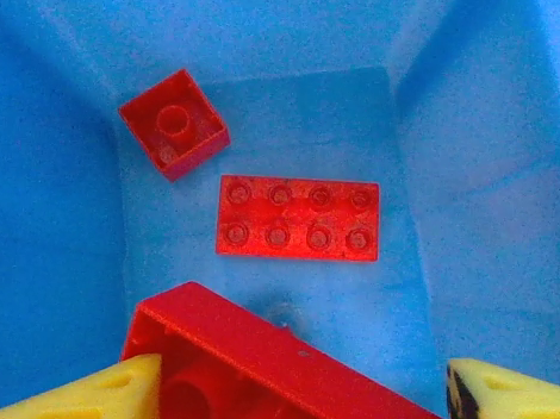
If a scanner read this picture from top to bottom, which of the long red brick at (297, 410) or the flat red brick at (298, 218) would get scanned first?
the flat red brick
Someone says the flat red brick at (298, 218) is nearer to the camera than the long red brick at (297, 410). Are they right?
no
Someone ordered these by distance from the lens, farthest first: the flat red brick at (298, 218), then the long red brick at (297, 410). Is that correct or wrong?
correct
